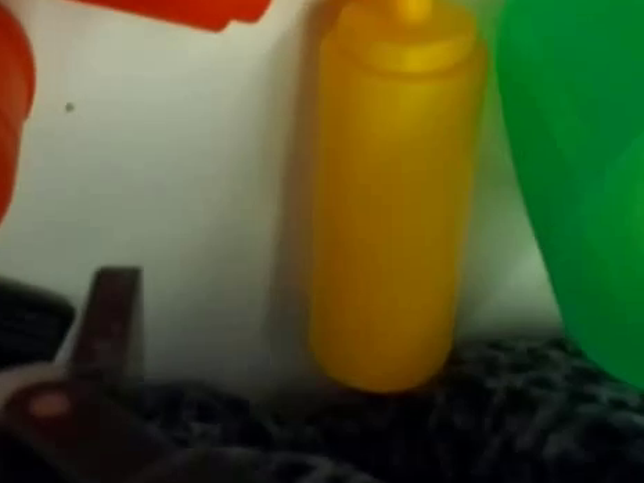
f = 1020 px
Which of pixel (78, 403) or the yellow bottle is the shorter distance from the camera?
Pixel (78, 403).
